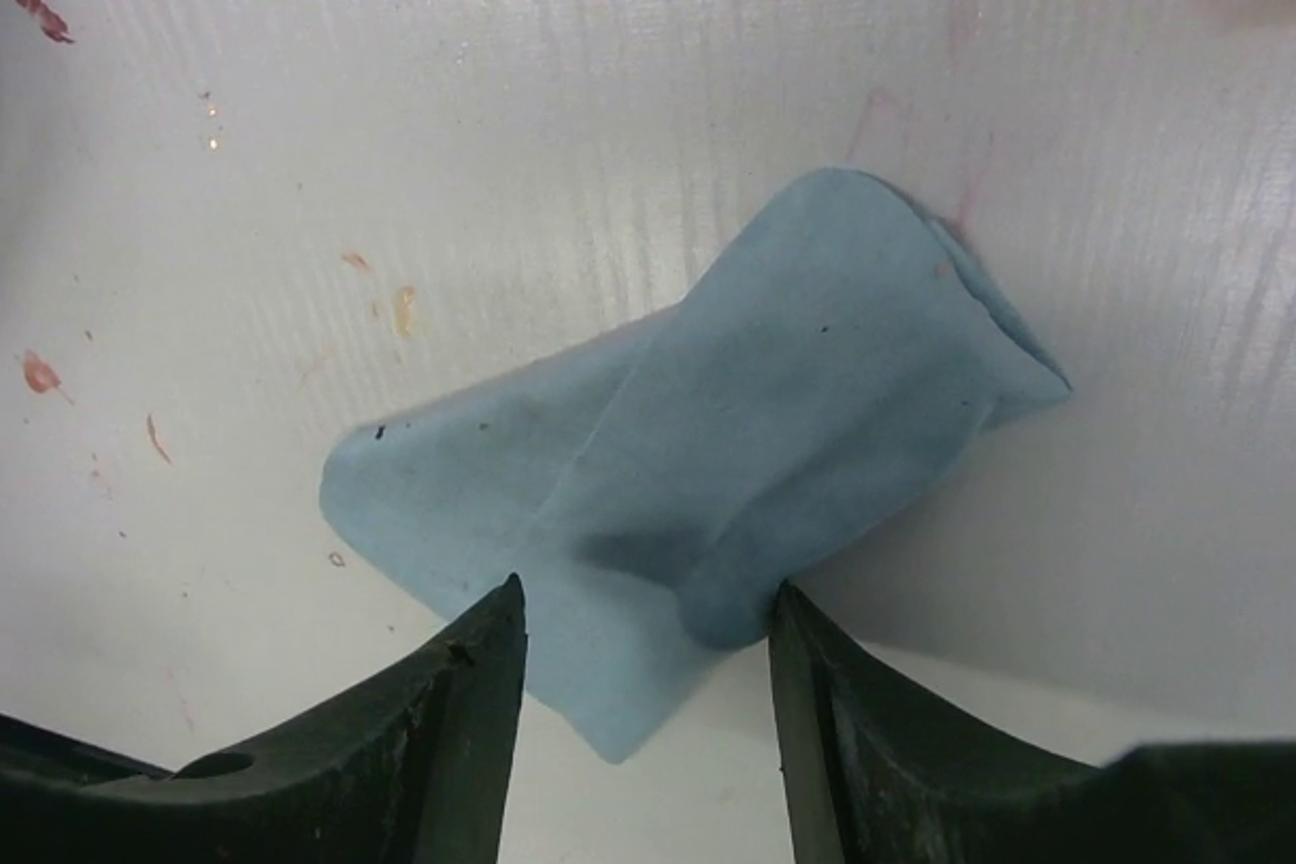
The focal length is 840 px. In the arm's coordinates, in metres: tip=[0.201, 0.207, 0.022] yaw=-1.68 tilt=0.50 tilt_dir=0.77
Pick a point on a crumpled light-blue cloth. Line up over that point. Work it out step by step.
Crumpled light-blue cloth: at (696, 458)
Going straight down, the gripper lands at: (667, 574)
Error right in the picture: about 0.007 m
Error up in the picture: about 0.027 m
Picture right, in the arm's axes = (cos(yaw), sin(yaw)) = (cos(-1.68), sin(-1.68)) = (-0.109, -0.994)
Picture up, in the arm's axes = (-sin(yaw), cos(yaw)) = (0.994, -0.109)
Move = error right * picture right + error up * picture up = 0.007 * (-0.109, -0.994) + 0.027 * (0.994, -0.109) = (0.026, -0.010) m
Goal = tip + move = (0.201, 0.207) + (0.026, -0.010) = (0.227, 0.197) m
Length of the move = sqrt(0.026^2 + (-0.010)^2) = 0.028 m
Lined up to begin with (within 0.02 m)? 0.028 >= 0.02, so no
